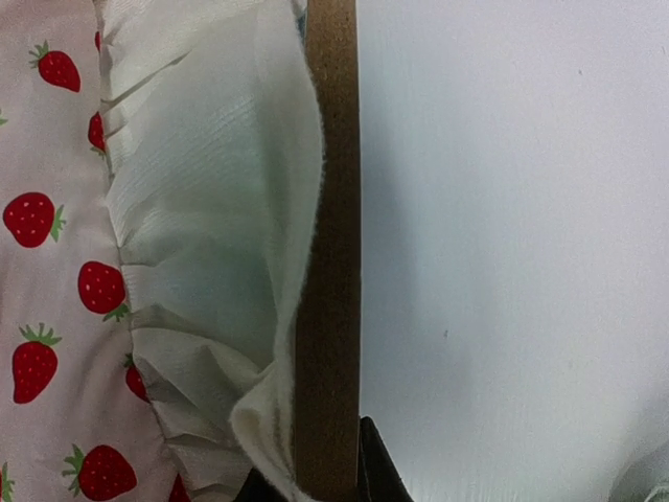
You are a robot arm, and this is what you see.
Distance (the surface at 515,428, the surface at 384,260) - 4 in.
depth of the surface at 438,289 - 6 in.
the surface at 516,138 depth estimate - 7 in.
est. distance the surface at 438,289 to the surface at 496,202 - 2 in.
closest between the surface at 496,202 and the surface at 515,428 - The surface at 515,428.
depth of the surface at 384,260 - 6 in.
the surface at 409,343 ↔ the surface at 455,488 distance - 3 in.
